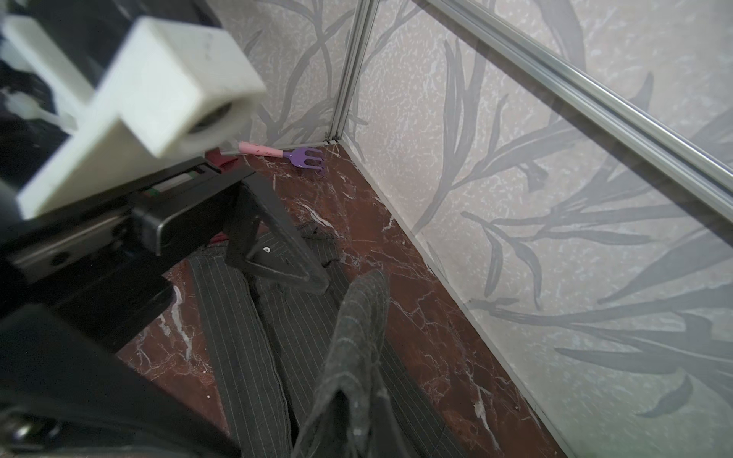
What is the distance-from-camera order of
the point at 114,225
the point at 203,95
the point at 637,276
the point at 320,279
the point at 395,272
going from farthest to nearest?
the point at 395,272
the point at 637,276
the point at 320,279
the point at 114,225
the point at 203,95

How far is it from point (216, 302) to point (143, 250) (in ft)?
1.080

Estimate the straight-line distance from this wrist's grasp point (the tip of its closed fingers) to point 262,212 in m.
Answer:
0.101

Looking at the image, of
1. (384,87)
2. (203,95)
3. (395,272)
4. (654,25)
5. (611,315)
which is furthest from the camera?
(384,87)

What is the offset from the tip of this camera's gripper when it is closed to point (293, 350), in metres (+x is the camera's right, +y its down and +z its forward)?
(-0.099, 0.124, 0.309)

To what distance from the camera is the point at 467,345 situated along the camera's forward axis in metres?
0.508

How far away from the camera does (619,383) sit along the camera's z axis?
39.4 cm

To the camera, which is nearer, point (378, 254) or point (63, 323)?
point (63, 323)

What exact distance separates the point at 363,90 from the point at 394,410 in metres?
0.678

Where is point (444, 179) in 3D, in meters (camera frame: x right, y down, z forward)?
(0.189, -0.103, 0.559)

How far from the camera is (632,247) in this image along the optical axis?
34.8cm

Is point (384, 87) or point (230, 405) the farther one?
point (384, 87)

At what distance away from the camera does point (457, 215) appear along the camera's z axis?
55.3 centimetres

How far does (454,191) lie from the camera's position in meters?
0.546

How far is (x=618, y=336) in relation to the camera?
382 millimetres

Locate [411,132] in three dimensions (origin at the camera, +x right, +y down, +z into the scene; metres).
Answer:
(0.126, -0.214, 0.598)

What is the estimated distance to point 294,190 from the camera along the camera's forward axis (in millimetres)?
605

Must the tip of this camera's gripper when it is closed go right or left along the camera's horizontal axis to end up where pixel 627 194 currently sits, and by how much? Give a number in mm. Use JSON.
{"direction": "right", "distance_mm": 358}

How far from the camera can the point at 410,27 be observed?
0.530 metres

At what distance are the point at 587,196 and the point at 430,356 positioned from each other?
0.344m

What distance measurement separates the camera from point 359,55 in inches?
25.70

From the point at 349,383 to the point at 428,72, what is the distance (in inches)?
23.02

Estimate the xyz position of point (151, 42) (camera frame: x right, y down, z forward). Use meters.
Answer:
(-0.044, -0.038, 0.055)

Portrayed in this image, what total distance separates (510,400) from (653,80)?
0.489 meters

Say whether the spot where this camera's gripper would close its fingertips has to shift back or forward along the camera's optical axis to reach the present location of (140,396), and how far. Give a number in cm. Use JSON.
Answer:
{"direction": "back", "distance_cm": 1.8}

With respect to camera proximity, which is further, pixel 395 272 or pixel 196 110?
pixel 395 272

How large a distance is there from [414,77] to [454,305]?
0.468 meters
